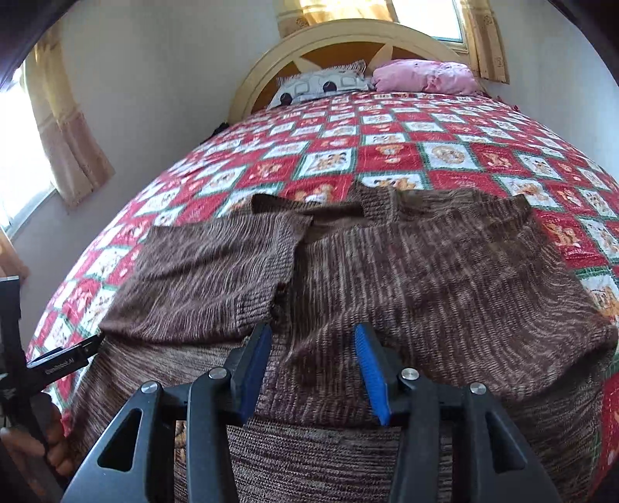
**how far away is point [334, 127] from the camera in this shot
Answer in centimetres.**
Approximately 49.3 cm.

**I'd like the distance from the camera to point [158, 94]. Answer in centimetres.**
About 124.4 cm.

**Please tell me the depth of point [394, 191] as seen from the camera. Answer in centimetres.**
The camera is 19.5 cm from point [394, 191].

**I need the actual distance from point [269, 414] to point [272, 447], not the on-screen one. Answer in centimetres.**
Estimated: 1.9 cm.

